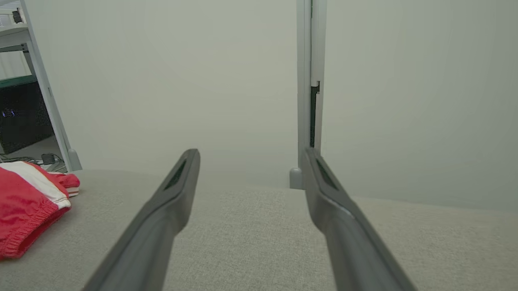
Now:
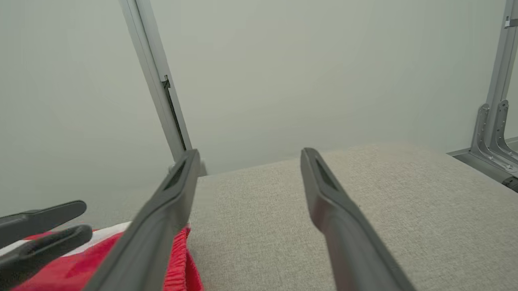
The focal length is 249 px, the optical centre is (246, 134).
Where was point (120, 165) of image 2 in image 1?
[248, 156]
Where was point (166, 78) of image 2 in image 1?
[317, 84]
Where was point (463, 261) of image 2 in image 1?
out of view
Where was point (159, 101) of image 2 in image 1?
[302, 105]
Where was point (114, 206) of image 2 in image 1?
[267, 202]
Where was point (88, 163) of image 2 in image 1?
[222, 147]
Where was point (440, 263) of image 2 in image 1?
out of view
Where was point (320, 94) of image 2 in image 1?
[499, 138]
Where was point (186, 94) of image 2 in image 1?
[333, 104]
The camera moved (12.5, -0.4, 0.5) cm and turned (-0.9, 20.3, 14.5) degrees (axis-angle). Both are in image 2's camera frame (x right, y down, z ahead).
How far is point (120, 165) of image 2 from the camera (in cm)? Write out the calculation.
Same point in image 1: (248, 156)
Lens distortion: small
Corrected for the turn = (248, 156) rotated by (0.9, -20.3, -14.5) degrees = (163, 164)
Disparity in x = 163 - 120 = 43 px
Pixels from centre = 163 - 246 = -83 px
Depth = (focal length × move right - pixels from centre × move ahead) / disparity = (249 × 12.5 - (-83) × 0.5) / 43 = (3112.5 - (-41.5)) / 43 = 3154 / 43 = 73.3 cm
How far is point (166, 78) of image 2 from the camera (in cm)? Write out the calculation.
Same point in image 1: (317, 84)
Lens distortion: small
Corrected for the turn = (317, 84) rotated by (0.9, -20.3, -14.5) degrees = (213, 77)
Disparity in x = 213 - 166 = 47 px
Pixels from centre = 213 - 246 = -33 px
Depth = (focal length × move right - pixels from centre × move ahead) / disparity = (249 × 12.5 - (-33) × 0.5) / 47 = (3112.5 - (-16.5)) / 47 = 3129 / 47 = 66.6 cm
